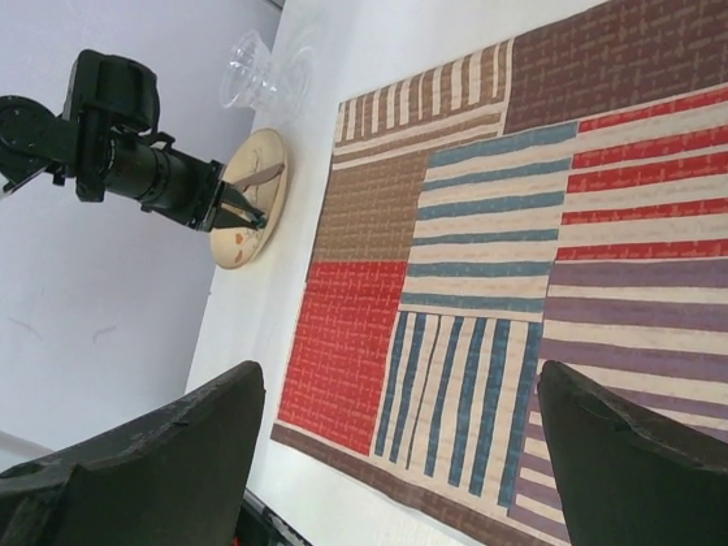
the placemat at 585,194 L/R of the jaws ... right
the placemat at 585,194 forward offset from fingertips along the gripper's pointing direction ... 19.5 centimeters
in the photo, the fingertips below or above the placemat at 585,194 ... below
